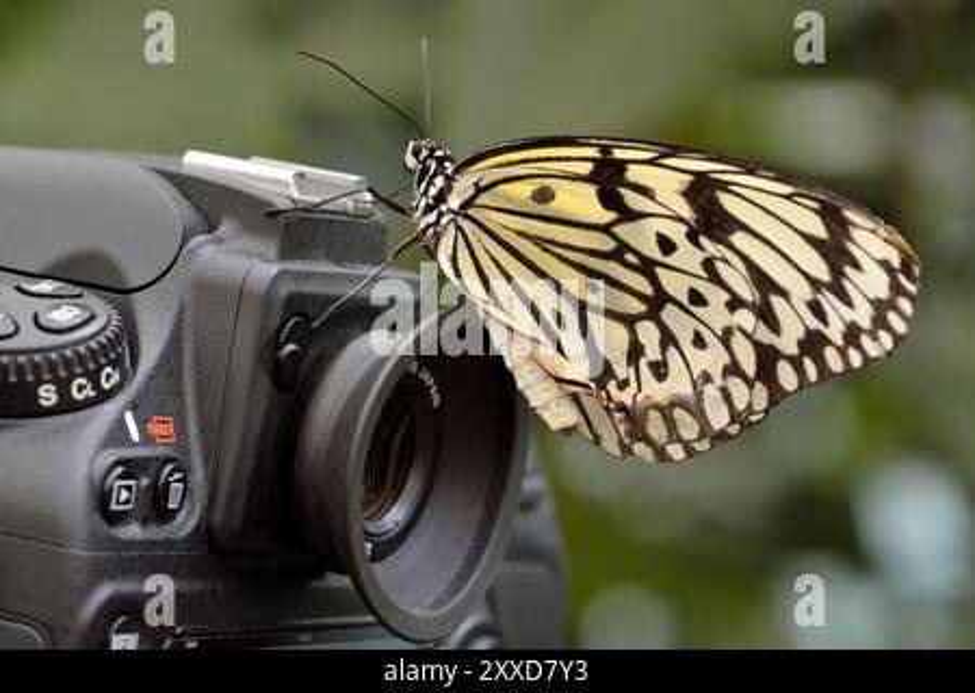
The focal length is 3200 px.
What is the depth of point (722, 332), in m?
0.422
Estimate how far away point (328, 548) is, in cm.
38.8
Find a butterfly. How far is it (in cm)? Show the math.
Pixel: (657, 280)
Endpoints: (388, 202), (904, 336)
Apparent size = √((904 − 388)² + (336 − 202)²) = 533 px
Physical size ≈ 7.0 cm
Depth = focal length × physical size / apparent size = 3200 × 7.0 / 533 = 42.0 cm
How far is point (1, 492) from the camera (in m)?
0.372
